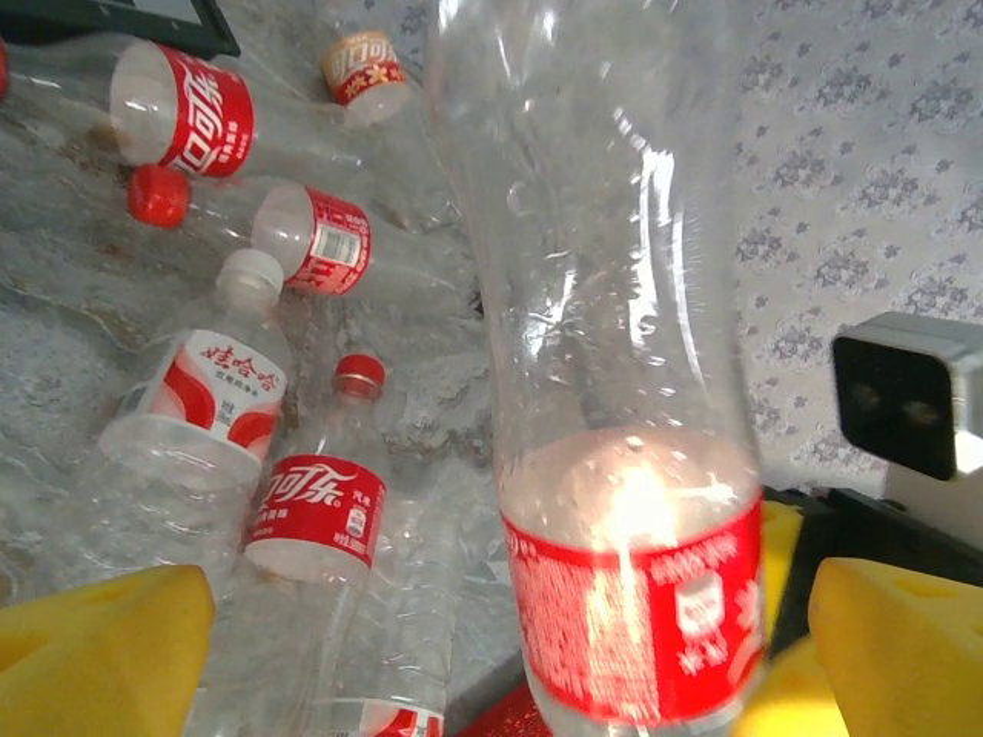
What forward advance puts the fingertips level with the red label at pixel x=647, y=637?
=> 19 mm.
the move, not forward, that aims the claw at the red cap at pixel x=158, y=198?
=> 171 mm left, 21 mm up.
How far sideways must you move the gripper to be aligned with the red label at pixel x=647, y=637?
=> 29 mm right.
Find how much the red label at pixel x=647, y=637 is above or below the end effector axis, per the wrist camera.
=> 31 mm down.
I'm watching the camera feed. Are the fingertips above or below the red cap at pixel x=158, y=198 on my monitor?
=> Below.
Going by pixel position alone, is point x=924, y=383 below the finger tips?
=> No.
